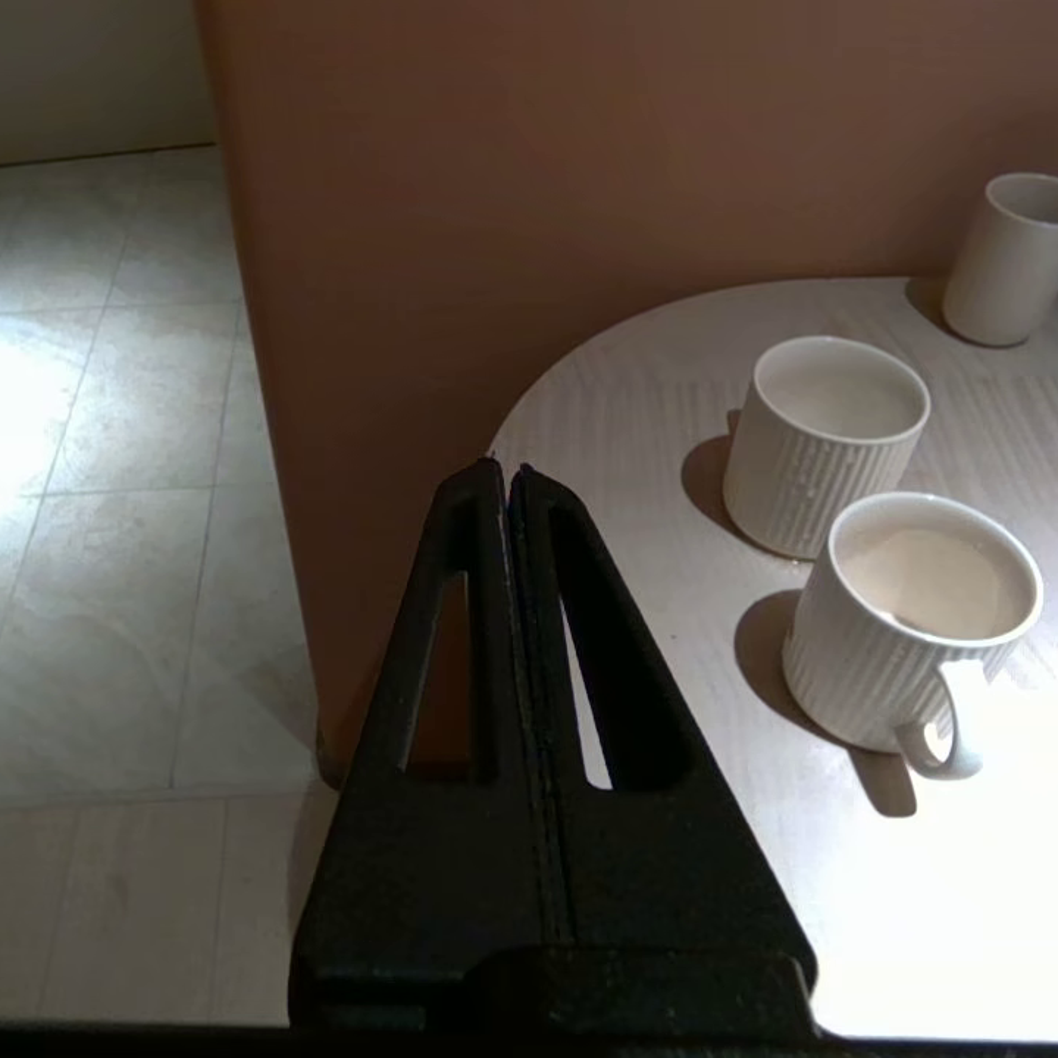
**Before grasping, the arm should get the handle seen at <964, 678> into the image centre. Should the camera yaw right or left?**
Right

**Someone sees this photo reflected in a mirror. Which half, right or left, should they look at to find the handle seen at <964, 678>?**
Left

